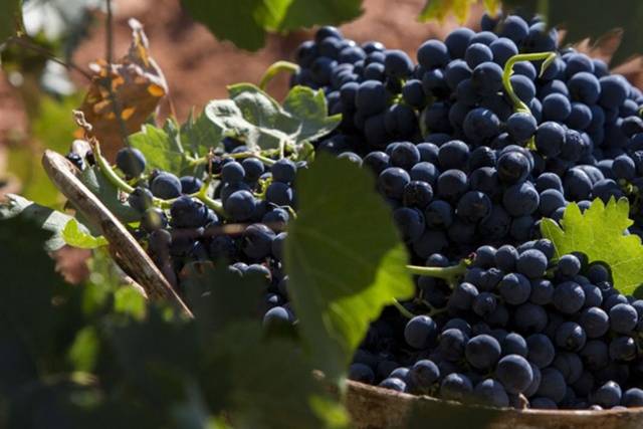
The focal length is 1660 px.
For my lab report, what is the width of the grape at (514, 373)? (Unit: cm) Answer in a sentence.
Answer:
The physical width of the grape at (514, 373) comes out to 1.3 cm.
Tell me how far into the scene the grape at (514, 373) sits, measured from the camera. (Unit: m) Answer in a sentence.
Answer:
The z-distance from the camera to the grape at (514, 373) is 0.642 m.
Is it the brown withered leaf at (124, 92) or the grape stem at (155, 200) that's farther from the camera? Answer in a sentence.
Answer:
Of the two, the brown withered leaf at (124, 92) and the grape stem at (155, 200), the farther is the brown withered leaf.
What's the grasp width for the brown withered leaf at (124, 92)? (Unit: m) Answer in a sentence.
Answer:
The brown withered leaf at (124, 92) is roughly 0.037 m across.
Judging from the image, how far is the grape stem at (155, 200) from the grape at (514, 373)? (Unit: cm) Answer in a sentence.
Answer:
Measured in 3D, the distance from the grape stem at (155, 200) to the grape at (514, 373) is 18.4 cm.
